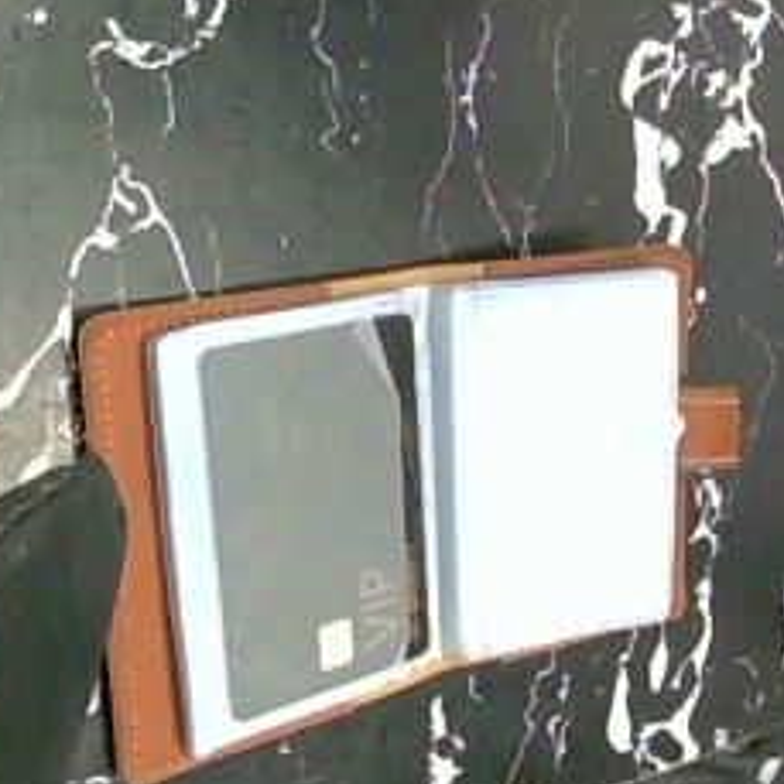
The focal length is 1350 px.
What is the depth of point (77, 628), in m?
0.134
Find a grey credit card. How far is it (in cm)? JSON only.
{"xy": [313, 409], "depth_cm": 29.8}
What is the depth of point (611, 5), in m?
0.349
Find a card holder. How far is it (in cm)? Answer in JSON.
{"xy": [234, 409], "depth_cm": 28.5}
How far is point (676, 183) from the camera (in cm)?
37.3
